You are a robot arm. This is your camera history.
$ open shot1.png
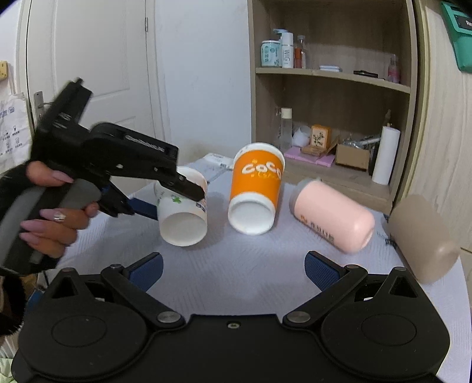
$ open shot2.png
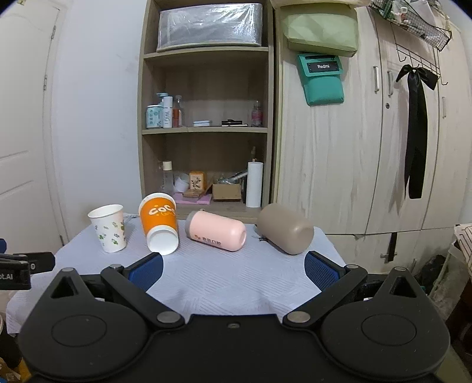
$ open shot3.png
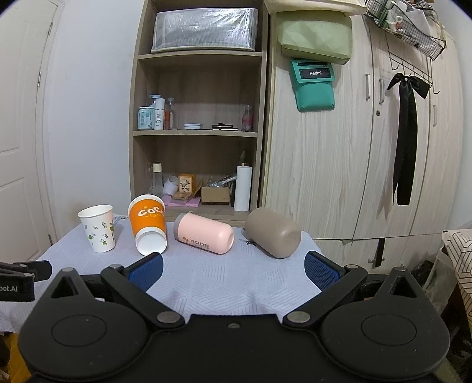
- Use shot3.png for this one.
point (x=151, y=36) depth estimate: 65 centimeters
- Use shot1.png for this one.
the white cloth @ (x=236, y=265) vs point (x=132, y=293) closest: point (x=132, y=293)
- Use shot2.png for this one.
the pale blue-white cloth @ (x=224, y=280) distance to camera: 34 centimeters
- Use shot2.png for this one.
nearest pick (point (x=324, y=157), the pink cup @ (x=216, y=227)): the pink cup @ (x=216, y=227)
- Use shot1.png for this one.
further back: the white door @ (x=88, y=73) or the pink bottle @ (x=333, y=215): the white door
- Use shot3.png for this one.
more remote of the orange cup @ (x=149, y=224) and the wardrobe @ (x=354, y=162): the wardrobe
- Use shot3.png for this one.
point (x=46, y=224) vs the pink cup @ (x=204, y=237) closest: the pink cup @ (x=204, y=237)
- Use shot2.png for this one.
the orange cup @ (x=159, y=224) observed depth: 39 centimeters
